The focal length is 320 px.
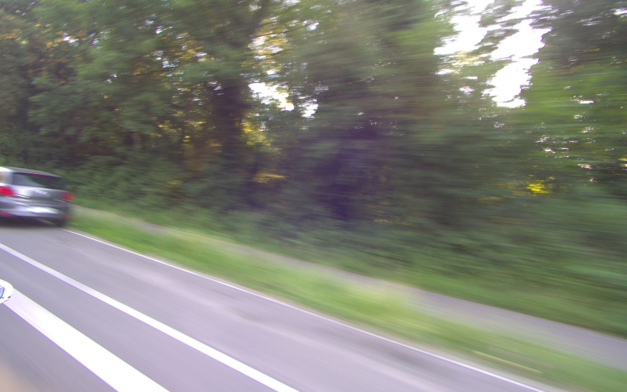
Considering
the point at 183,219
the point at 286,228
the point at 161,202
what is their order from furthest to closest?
the point at 161,202, the point at 183,219, the point at 286,228

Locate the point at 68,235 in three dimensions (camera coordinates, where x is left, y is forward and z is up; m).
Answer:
(6.19, 8.10, -0.74)

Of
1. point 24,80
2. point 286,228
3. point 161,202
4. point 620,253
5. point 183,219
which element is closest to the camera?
point 620,253

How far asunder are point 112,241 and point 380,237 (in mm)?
7234

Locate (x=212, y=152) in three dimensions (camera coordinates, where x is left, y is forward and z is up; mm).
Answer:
(4952, 15559, 2423)

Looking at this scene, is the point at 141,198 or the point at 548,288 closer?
the point at 548,288

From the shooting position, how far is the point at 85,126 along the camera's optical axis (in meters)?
18.1

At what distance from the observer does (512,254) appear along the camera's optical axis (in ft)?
27.3

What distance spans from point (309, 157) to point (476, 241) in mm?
5434

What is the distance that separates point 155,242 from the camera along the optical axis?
27.1 feet

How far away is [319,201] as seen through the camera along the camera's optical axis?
11579 mm

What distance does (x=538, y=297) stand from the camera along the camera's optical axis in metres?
6.96

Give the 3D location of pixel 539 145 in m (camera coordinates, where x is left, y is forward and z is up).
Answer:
(-5.98, 8.58, 1.51)

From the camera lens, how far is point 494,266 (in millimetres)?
8191

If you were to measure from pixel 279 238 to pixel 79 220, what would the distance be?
6.32 m

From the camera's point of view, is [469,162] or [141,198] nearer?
[469,162]

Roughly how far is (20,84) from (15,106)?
1980 millimetres

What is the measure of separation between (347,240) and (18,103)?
21.1 metres

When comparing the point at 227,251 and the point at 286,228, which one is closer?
the point at 227,251

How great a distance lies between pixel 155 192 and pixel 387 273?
1237cm

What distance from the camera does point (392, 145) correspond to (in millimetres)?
9077

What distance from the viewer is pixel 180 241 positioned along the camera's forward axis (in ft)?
24.9

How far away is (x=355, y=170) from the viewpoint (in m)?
10.9
